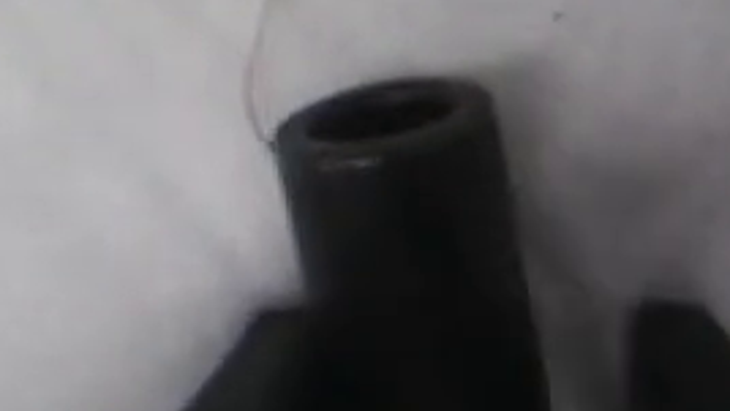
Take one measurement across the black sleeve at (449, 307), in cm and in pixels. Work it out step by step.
Physical size ~ 1.6 cm
Opposite edges: (321, 335), (529, 290)
Size in the image = sqrt((529 - 321)**2 + (335 - 290)**2) = 213 px
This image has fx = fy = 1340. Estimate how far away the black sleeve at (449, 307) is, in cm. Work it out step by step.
Depth = focal length * physical size / size in the image = 1340 * 1.6 / 213 = 10.1 cm
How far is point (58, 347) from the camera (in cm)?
11.8
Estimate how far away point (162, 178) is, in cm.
11.3
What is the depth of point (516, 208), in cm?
11.4
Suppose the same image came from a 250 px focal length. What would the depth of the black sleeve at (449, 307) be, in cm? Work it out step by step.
Depth = focal length * physical size / size in the image = 250 * 1.6 / 213 = 1.9 cm
